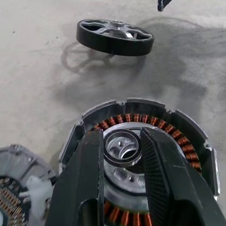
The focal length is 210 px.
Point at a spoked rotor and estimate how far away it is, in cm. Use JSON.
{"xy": [115, 37], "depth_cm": 19.9}
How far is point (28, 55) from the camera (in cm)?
23.3
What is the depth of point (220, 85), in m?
0.201
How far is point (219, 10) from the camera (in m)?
0.291
